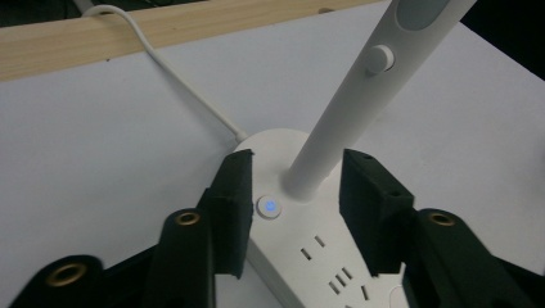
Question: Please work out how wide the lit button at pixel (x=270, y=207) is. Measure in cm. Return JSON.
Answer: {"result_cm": 1.4}

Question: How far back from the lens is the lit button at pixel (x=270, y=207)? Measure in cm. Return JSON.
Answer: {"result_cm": 17.4}

